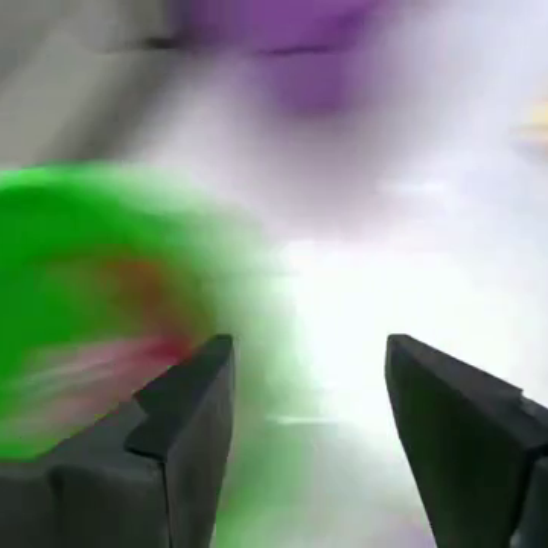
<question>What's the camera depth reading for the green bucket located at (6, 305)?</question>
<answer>roughly 22.5 centimetres</answer>
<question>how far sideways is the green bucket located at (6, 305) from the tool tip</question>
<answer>left 13.1 centimetres</answer>
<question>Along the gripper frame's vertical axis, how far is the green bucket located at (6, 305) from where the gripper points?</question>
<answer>down 3.3 centimetres</answer>
